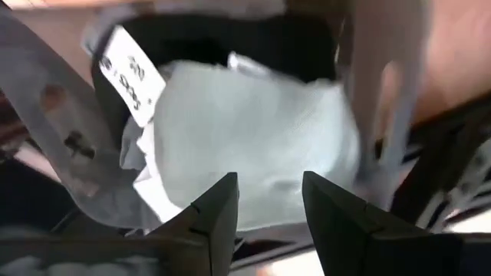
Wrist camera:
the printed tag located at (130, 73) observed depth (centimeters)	14.0
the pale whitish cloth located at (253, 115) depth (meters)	0.127
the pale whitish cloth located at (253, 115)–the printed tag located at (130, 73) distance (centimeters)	7.5
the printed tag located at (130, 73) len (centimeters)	4.3
